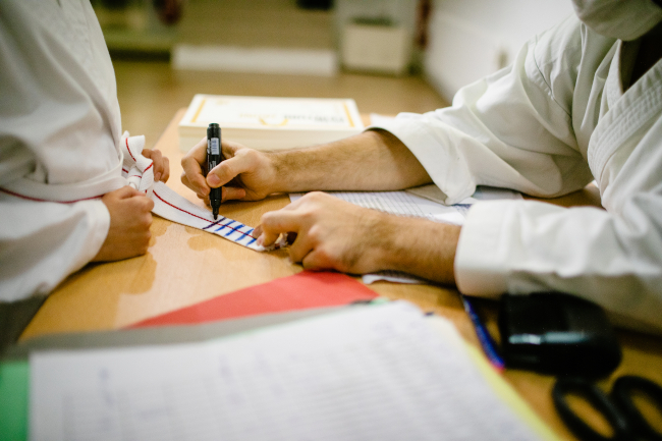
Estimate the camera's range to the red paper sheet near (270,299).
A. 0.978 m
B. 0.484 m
B
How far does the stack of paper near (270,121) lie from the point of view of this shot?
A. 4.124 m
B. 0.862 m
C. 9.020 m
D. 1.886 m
B
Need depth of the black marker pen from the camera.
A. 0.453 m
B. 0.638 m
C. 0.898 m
B
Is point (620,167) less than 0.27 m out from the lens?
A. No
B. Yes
A
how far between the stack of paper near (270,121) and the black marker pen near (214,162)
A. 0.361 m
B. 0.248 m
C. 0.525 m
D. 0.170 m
B
